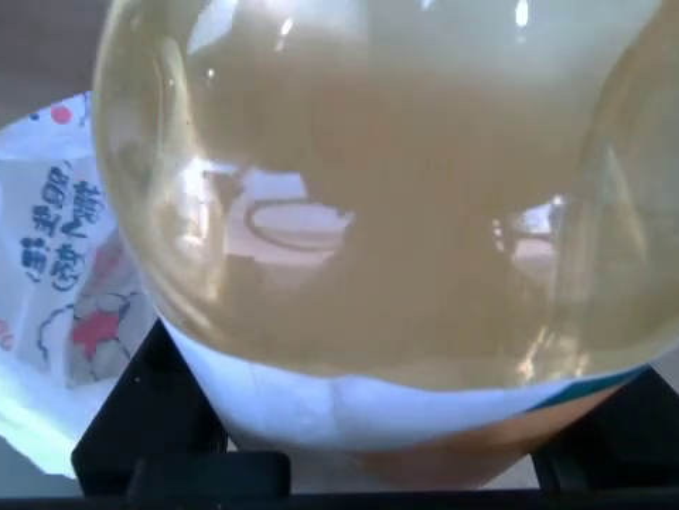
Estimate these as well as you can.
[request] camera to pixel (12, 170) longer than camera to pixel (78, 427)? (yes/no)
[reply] yes
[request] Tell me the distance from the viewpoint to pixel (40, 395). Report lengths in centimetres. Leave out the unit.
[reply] 26.4
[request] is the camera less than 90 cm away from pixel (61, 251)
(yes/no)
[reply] yes
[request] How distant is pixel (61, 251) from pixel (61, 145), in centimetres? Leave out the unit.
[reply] 9.0
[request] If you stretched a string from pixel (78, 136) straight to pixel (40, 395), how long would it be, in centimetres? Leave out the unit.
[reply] 20.9
